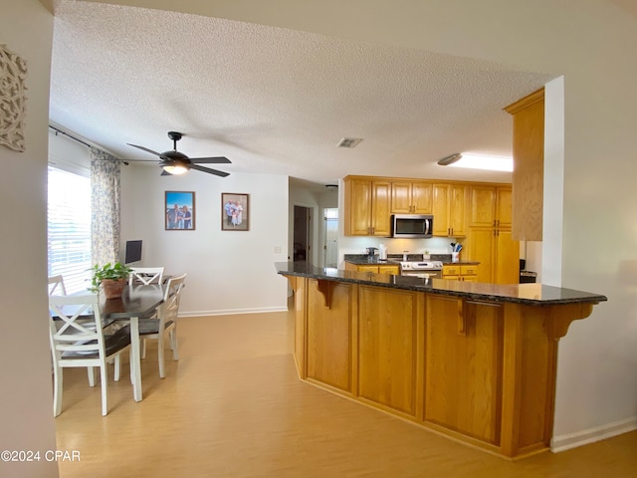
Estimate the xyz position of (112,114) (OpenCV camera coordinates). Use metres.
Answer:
(-1.78, -1.08, 2.26)

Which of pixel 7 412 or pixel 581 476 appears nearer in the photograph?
pixel 7 412

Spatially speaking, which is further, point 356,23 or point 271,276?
point 271,276

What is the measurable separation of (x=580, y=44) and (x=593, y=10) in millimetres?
281

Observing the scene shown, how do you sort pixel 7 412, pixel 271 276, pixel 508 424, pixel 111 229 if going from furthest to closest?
pixel 271 276, pixel 111 229, pixel 508 424, pixel 7 412

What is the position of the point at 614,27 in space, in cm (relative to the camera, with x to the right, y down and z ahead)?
(195, -139, 172)

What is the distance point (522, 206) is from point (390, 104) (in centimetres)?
121

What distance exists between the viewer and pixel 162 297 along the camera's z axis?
250cm

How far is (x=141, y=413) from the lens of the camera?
1.98 m

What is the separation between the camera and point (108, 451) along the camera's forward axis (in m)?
1.63

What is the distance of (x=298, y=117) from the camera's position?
2.21 metres

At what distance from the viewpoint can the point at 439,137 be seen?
8.61 feet

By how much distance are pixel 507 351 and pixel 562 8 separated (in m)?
2.12

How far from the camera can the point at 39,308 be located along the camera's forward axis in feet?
3.69

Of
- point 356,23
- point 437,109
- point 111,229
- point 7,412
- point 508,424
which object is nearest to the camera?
point 7,412

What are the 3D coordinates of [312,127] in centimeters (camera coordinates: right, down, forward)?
(-6, -104, 245)

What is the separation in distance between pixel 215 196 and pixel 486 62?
159 inches

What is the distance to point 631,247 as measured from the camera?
5.74ft

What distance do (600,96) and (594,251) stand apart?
993mm

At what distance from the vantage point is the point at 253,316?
14.6 ft

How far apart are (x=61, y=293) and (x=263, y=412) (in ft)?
8.21

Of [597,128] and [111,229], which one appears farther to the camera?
[111,229]

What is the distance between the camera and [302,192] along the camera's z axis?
643 centimetres
